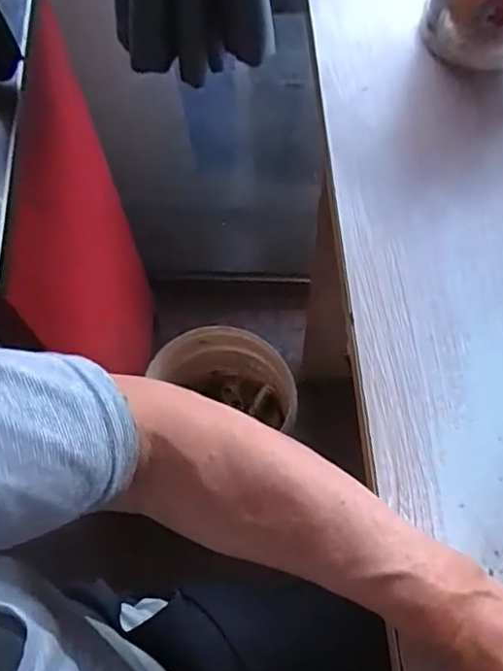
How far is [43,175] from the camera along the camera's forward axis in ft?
3.073

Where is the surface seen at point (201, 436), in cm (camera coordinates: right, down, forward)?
(-2.7, 6.2, 31.8)

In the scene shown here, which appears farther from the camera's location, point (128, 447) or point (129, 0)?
point (129, 0)

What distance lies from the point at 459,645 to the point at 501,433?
166 millimetres

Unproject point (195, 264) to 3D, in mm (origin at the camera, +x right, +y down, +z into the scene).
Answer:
(-111, -127, 1303)

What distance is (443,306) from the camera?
436 millimetres

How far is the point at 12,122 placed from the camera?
2.081ft

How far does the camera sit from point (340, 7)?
1.950ft

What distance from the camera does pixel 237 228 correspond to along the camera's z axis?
1.325 meters

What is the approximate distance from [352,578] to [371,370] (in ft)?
0.560

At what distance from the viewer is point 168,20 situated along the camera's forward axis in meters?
0.705

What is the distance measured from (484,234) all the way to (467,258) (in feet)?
0.092

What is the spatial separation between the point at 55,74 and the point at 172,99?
0.160 meters

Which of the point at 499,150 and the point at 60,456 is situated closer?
the point at 60,456

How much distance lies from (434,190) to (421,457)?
0.787ft

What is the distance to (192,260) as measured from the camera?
130.2 centimetres

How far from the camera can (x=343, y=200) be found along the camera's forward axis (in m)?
0.487

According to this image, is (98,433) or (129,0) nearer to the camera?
(98,433)

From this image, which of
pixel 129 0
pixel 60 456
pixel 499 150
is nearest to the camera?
pixel 60 456

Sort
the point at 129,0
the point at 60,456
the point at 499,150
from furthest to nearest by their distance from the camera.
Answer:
the point at 129,0, the point at 499,150, the point at 60,456

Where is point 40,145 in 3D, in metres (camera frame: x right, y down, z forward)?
(-0.285, -0.240, 0.907)

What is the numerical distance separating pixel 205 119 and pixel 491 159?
976 millimetres

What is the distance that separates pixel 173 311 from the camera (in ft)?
4.316
